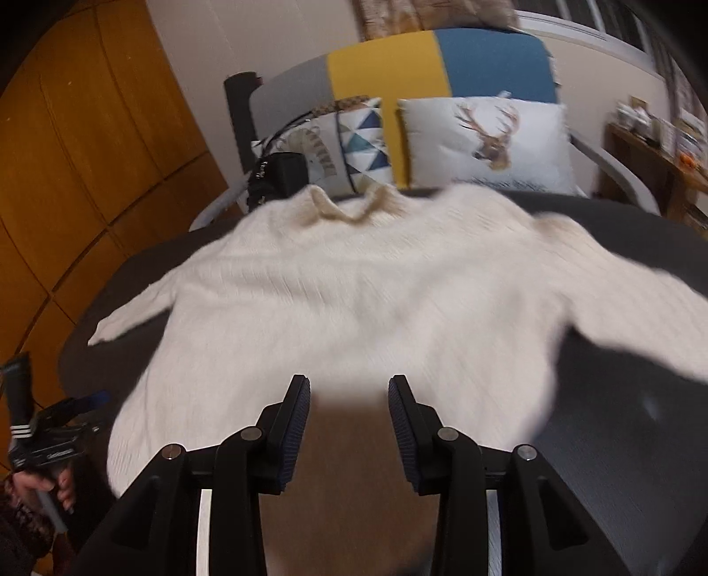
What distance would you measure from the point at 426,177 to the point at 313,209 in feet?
1.735

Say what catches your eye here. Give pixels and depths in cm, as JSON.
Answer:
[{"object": "white deer-print cushion", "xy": [486, 141], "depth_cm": 55.0}]

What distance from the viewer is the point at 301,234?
1.041 ft

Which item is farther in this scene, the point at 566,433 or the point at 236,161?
the point at 236,161

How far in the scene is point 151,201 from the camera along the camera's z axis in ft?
3.104

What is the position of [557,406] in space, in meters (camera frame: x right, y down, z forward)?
(0.129, 0.060, 0.125)

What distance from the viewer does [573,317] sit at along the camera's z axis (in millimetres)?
157

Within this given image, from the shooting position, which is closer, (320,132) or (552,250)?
(552,250)

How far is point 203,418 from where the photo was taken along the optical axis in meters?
0.192

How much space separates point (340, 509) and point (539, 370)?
0.484 ft

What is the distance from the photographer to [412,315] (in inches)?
8.20

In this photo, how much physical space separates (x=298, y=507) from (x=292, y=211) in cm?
30.1

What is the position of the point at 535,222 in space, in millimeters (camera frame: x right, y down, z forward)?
(202, -94, 234)

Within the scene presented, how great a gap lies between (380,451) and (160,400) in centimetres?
22.0

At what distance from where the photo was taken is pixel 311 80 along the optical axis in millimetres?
692

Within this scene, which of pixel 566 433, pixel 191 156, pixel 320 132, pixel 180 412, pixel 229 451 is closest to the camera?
pixel 229 451

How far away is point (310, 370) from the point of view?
199 millimetres

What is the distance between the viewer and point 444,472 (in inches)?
2.55
